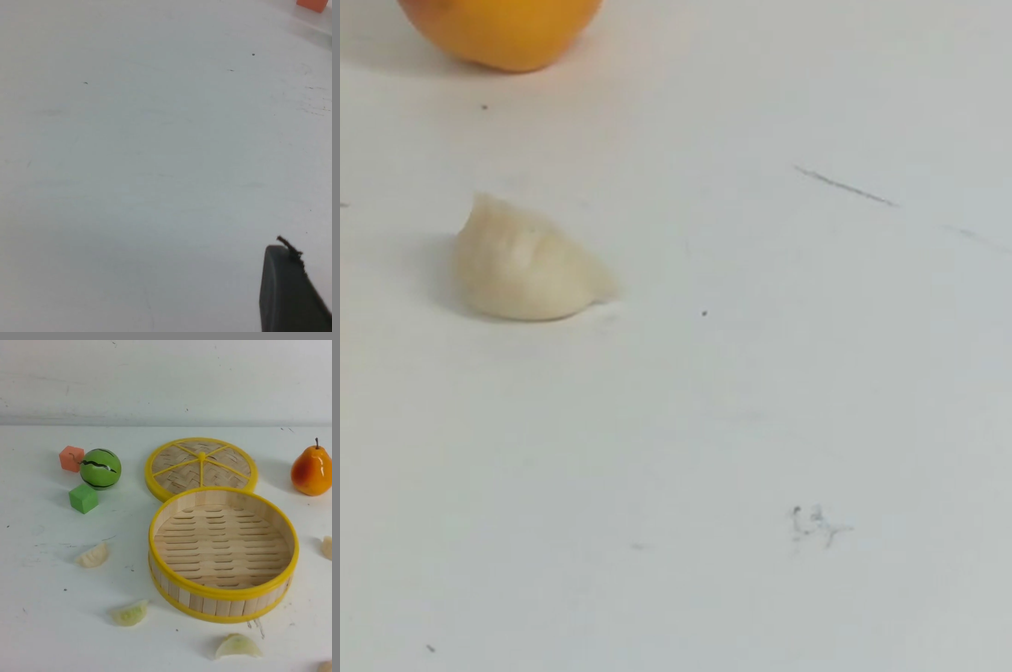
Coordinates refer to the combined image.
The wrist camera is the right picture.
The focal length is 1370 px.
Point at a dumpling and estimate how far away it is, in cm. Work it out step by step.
Position in the image: (523, 264)
Endpoints: (454, 243), (610, 300)
Span in pixels = sqrt((610 - 454)^2 + (300 - 243)^2) = 166 px
Real span ≈ 4.7 cm
Distance from the camera = focal length * real span / span in pixels = 1370 * 4.7 / 166 = 38.8 cm
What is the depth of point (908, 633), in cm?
29.0
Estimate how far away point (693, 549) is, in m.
0.313
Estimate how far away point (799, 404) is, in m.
0.347
